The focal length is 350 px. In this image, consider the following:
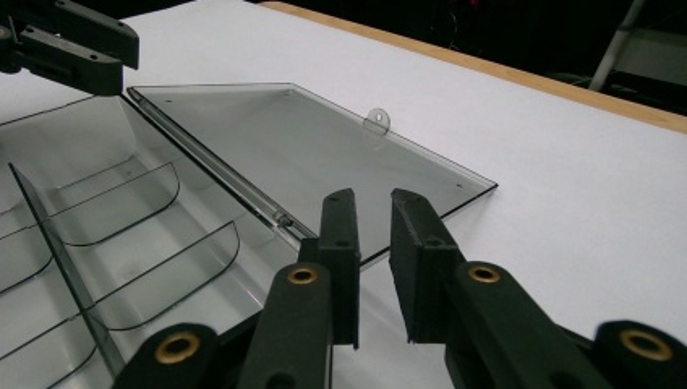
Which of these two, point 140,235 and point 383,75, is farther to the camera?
point 383,75

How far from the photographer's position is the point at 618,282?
0.505 feet

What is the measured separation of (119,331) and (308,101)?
20.1cm

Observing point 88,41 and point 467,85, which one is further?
point 467,85

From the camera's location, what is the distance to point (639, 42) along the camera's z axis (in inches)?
48.24

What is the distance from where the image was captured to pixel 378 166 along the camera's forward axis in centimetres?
21.6

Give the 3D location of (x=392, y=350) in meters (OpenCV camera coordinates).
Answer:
(0.019, 0.059, 0.133)

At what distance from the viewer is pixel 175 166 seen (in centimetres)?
18.0

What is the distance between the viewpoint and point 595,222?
180 mm

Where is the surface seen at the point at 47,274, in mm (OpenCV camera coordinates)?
(-133, 36, 158)

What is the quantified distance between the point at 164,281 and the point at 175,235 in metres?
0.043

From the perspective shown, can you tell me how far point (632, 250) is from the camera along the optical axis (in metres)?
0.167

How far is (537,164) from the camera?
8.50 inches

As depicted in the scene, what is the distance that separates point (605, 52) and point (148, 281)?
169.1 cm

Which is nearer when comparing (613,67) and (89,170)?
(89,170)

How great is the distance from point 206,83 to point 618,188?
309mm

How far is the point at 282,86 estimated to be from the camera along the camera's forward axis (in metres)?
0.296
